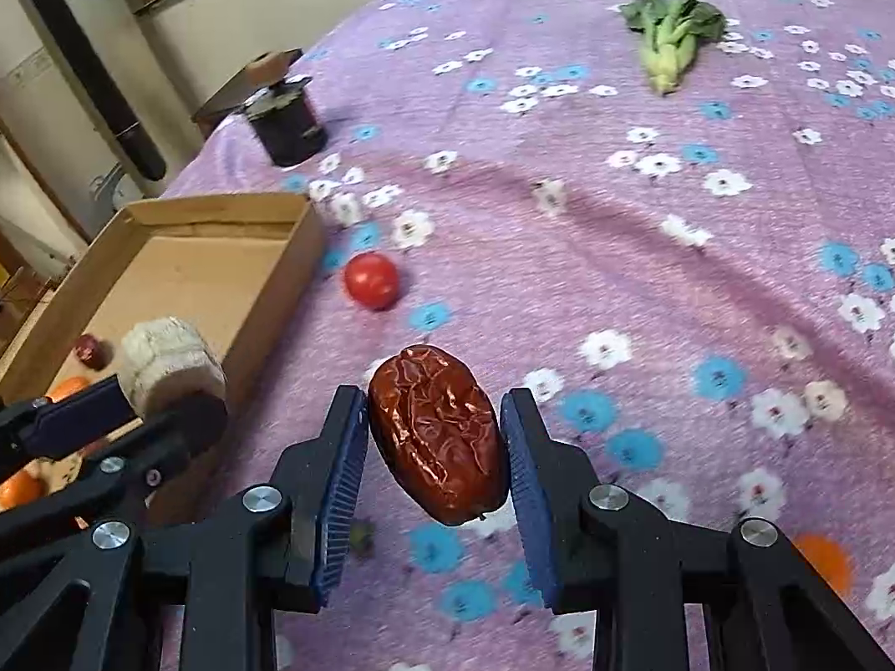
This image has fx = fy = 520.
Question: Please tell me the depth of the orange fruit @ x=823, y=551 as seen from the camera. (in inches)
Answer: 4.6 inches

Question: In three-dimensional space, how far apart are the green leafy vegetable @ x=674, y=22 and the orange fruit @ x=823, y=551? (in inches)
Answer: 15.5 inches

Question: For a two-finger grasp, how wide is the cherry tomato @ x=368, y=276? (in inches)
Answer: 1.2 inches

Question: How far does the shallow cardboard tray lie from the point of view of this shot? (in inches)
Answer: 13.3 inches

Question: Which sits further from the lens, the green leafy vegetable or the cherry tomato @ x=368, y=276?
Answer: the green leafy vegetable

